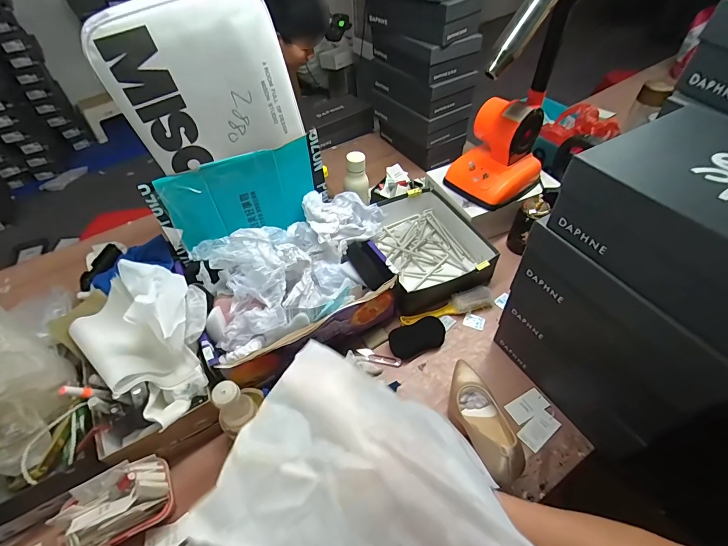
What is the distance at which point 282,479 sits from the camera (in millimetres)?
382

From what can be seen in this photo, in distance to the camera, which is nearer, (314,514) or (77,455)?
(314,514)

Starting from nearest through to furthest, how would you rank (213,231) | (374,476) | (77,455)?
(374,476) < (77,455) < (213,231)

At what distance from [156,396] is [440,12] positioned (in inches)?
40.52

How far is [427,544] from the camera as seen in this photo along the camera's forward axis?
31.7cm

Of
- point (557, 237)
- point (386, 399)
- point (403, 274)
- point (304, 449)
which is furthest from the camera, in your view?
point (403, 274)

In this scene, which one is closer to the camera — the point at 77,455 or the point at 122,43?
the point at 122,43

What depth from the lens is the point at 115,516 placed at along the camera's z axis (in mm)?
550

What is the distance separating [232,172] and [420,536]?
66.7cm

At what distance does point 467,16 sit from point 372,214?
0.567 meters

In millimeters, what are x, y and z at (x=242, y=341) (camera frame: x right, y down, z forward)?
(-231, 130, 699)

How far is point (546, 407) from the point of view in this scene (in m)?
0.707

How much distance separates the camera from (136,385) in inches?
24.64

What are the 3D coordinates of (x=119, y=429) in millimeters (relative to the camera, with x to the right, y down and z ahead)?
(-447, 285, 674)

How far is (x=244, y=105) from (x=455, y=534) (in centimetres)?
68.9

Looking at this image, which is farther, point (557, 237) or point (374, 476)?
point (557, 237)

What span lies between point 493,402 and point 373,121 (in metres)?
1.113

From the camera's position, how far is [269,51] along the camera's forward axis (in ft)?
2.044

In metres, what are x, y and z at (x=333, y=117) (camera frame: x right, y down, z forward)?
(-0.112, -0.567, 1.343)

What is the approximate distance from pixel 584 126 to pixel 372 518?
1.083 m

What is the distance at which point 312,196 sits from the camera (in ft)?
2.690

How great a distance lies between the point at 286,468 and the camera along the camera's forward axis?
390 millimetres

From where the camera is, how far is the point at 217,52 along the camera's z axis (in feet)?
1.932
